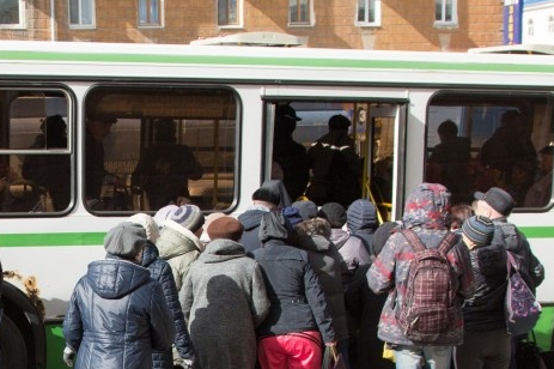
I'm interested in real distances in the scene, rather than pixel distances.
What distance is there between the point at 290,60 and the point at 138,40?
111 feet

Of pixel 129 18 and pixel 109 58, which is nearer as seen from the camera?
pixel 109 58

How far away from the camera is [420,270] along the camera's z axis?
236 inches

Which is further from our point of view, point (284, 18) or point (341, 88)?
point (284, 18)

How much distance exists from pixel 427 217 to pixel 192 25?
37281 millimetres

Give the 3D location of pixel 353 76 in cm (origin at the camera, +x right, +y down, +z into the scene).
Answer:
(65, -91, 852)

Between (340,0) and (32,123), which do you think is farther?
(340,0)

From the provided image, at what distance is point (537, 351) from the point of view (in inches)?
285

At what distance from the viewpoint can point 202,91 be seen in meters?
8.24

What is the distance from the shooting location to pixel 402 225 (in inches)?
249

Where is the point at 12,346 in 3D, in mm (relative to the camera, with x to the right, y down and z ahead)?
(-2035, 1246, 7552)

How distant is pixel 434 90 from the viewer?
878cm

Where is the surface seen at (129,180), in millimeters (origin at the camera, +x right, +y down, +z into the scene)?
(-1201, -32, 8116)

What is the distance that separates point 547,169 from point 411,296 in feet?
12.0

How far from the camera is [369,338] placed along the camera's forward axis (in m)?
7.07

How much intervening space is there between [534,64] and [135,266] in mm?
5017

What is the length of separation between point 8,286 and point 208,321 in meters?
1.97

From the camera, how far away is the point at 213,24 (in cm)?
4288

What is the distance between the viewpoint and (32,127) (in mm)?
7857

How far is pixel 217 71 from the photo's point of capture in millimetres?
8254

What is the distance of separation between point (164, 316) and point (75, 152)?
2.83 meters

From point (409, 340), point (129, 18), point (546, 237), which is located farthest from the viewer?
point (129, 18)

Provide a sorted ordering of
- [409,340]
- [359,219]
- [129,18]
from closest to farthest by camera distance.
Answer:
[409,340] < [359,219] < [129,18]
